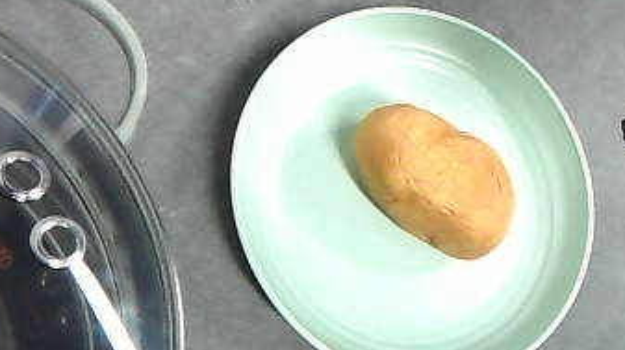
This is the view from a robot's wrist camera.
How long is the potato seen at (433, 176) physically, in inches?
Roughly 3.7 in at its longest.

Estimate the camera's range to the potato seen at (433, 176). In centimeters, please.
42.4 cm from the camera.

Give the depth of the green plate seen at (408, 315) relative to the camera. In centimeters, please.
44.7 cm or so.

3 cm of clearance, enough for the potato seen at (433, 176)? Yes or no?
No.

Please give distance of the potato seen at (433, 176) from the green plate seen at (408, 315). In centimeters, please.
Best guess: 7.7 cm.

